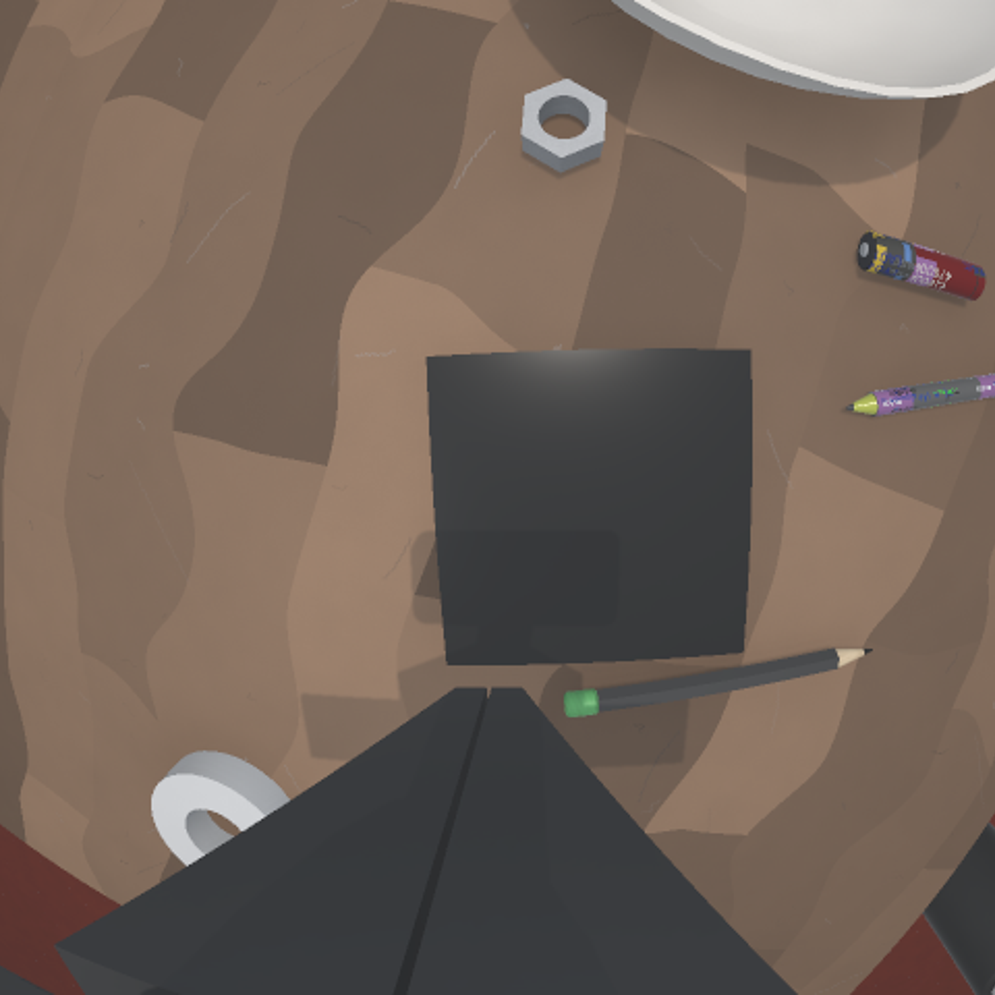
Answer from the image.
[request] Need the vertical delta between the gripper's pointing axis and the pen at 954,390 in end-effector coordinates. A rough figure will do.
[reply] up 71 millimeters
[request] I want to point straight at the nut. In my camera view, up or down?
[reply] up
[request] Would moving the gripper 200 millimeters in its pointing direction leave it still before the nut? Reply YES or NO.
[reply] NO
